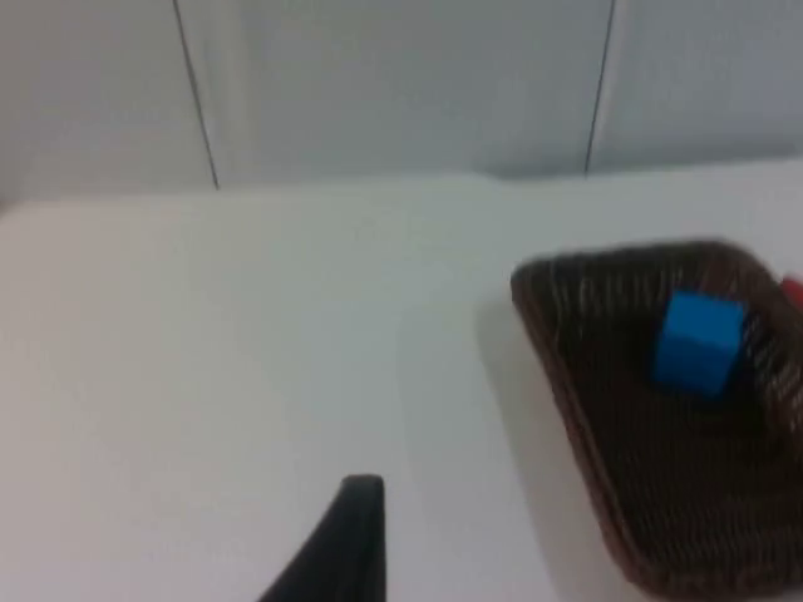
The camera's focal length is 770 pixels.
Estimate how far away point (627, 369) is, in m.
0.581
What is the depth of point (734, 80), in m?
0.803
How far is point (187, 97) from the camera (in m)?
0.721
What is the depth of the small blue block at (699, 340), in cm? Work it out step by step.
True size ≈ 6.7 cm
Opposite edges: (687, 388), (711, 298)
Size in pixels = √((711 - 687)² + (388 - 298)²) = 93 px
Distance from the camera = focal length × true size / size in pixels = 770 × 6.7 / 93 = 55.5 cm
